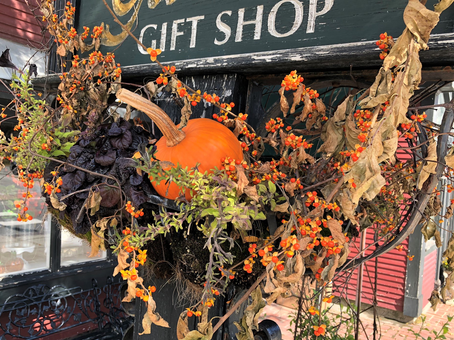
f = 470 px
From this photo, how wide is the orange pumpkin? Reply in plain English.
The real-world width of the orange pumpkin is close to 16.4 centimeters.
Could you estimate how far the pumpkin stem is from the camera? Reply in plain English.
The pumpkin stem sits 89.4 centimeters from the camera.
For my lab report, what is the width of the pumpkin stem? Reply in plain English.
The span of the pumpkin stem from edge to edge is 2.7 centimeters.
